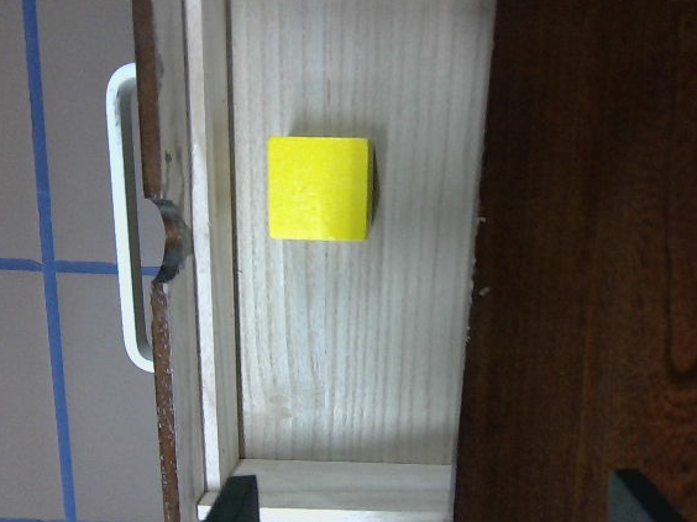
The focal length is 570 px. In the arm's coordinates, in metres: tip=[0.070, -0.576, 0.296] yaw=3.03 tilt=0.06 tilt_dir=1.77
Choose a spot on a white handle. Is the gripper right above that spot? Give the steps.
White handle: at (122, 80)
Going straight down, the gripper lands at: (402, 322)
Error right in the image ≈ -0.140 m
Error up in the image ≈ 0.135 m
Image right, in the arm's axes = (cos(yaw), sin(yaw)) = (cos(3.03), sin(3.03)) = (-0.994, 0.111)
Image up, in the arm's axes = (-sin(yaw), cos(yaw)) = (-0.111, -0.994)
Move = error right × image right + error up × image up = -0.140 × (-0.994, 0.111) + 0.135 × (-0.111, -0.994) = (0.124, -0.150) m
New position = tip + move = (0.070, -0.576) + (0.124, -0.150) = (0.194, -0.726) m
Length of the move = √(0.124² + (-0.150)²) = 0.195 m
Lined up (within 0.02 m)? 0.195 ≥ 0.02, so no
